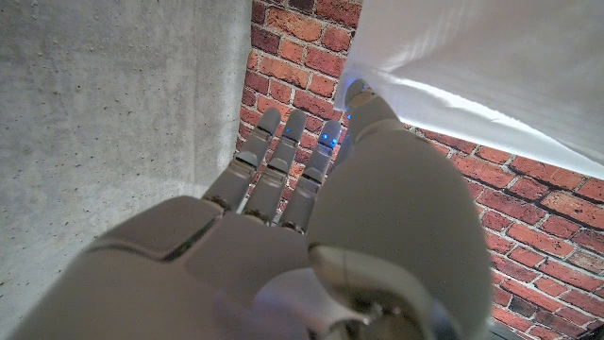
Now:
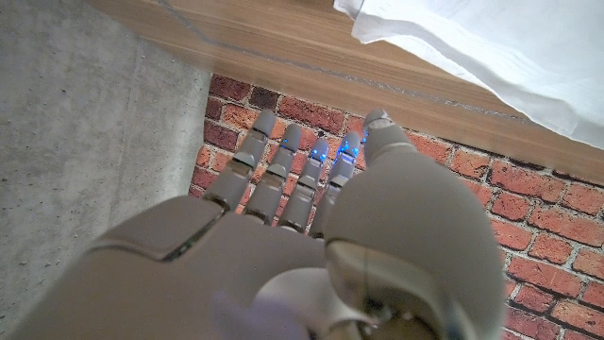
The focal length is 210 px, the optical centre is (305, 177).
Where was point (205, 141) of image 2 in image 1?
[253, 46]
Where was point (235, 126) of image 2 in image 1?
[277, 29]
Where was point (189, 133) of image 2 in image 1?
[238, 40]
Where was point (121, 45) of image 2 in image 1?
out of view
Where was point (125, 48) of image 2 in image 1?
out of view
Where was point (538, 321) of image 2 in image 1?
[527, 207]
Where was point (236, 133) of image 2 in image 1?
[278, 37]
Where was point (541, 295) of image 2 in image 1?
[536, 186]
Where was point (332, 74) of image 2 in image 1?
out of view
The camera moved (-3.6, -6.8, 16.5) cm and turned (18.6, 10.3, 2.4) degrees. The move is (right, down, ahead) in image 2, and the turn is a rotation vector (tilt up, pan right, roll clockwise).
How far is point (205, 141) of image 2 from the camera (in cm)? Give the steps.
Match in image 1: (253, 46)
Lens distortion: small, but non-square pixels can throw off triangulation
Estimated depth ≈ 64.8 cm
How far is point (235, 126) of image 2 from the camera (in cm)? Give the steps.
Match in image 1: (277, 29)
Lens distortion: small, but non-square pixels can throw off triangulation
Estimated depth ≈ 63.0 cm
